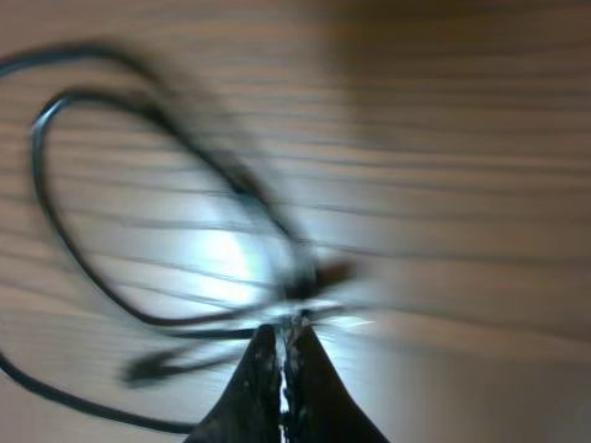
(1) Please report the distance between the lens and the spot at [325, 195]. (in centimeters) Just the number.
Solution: 14.5
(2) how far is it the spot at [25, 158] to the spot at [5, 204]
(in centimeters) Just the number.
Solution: 2.6
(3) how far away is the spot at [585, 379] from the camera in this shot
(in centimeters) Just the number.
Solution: 16.9
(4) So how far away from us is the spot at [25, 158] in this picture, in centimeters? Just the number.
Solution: 15.0
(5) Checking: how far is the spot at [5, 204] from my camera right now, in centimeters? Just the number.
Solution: 16.0
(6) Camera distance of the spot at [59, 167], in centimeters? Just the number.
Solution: 15.0
